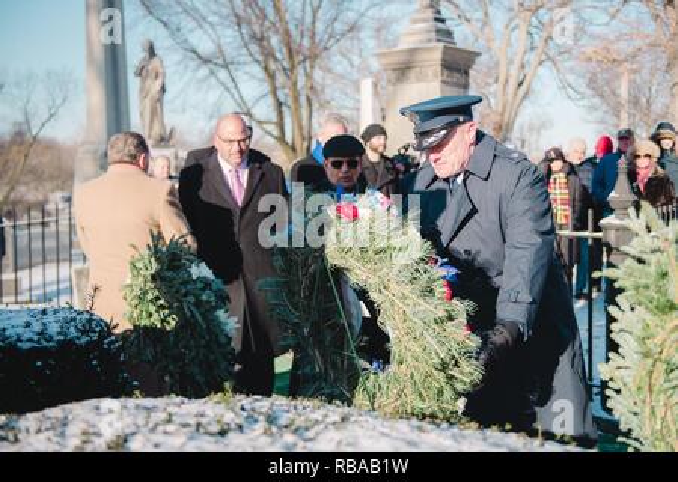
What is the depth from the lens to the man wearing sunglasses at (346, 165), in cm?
495.7
